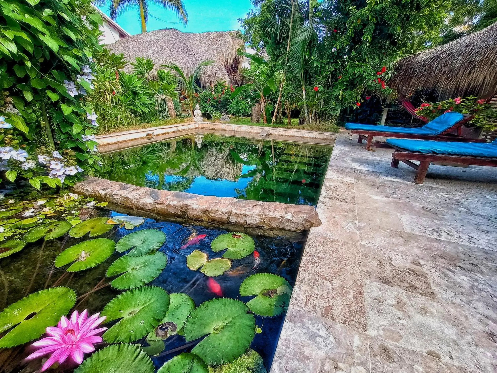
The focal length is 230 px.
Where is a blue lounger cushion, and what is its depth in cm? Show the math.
Pixel: (422, 130)
Edge pixels: (345, 127), (462, 119)
Apparent size = sqrt((462 - 345)^2 + (127 - 119)^2) = 117 px
Actual size: about 171.8 cm
Depth = focal length * actual size / apparent size = 230 * 171.8 / 117 = 337.7 cm
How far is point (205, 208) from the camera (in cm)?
199.5
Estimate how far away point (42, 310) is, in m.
1.32
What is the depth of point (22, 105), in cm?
182.3
